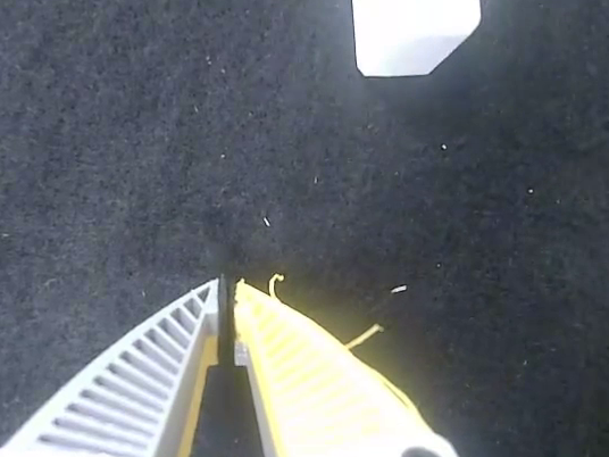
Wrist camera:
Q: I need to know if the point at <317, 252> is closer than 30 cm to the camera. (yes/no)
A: yes
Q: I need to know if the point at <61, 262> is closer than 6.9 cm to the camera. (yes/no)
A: no
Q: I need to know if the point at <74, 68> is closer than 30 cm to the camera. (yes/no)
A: yes
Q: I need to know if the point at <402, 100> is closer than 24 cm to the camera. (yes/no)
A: yes
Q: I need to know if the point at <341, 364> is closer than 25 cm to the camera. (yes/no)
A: yes
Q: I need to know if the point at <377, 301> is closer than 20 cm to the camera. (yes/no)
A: yes
